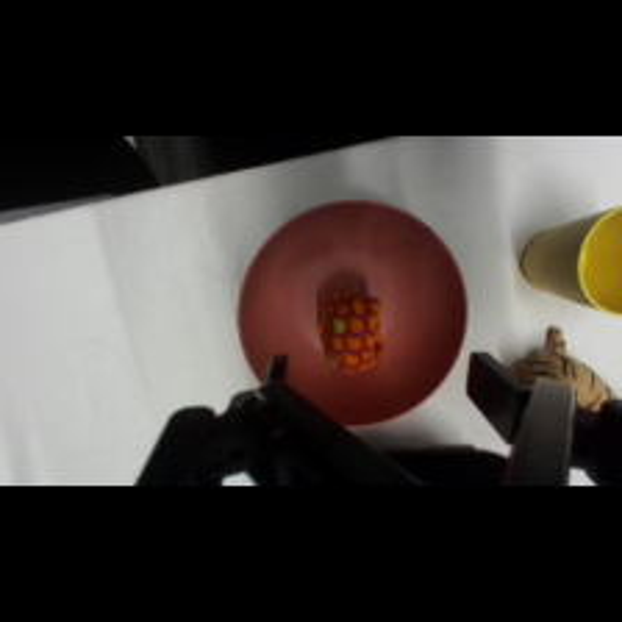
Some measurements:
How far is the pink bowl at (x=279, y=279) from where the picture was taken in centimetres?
29.2 centimeters.
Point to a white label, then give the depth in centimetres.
Not visible.
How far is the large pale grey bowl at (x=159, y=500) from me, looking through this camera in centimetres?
Large pale grey bowl not visible.
